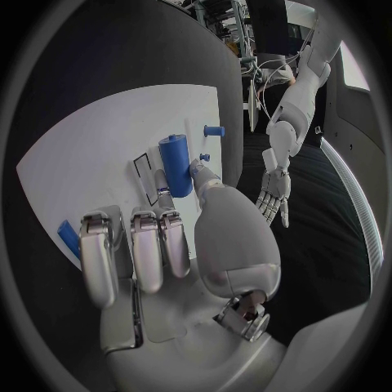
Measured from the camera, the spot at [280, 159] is 9.4 inches away.
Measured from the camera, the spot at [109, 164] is 3.9 inches away.
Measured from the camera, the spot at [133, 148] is 4.7 inches away.
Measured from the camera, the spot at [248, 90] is 49.4 inches away.
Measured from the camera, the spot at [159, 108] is 5.3 inches away.
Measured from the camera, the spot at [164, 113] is 5.6 inches away.
